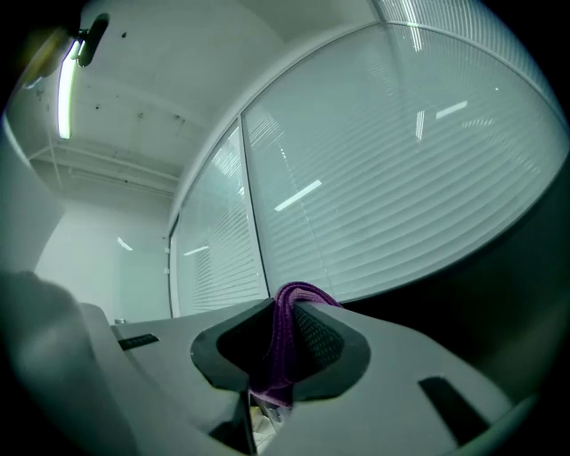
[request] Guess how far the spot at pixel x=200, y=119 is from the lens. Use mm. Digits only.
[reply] 1328
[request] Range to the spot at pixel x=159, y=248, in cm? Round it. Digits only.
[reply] 174
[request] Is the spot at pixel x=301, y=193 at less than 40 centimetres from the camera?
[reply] yes
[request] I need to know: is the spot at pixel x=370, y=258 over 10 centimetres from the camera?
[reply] yes
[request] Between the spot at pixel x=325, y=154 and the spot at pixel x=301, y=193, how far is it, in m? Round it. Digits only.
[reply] 0.12
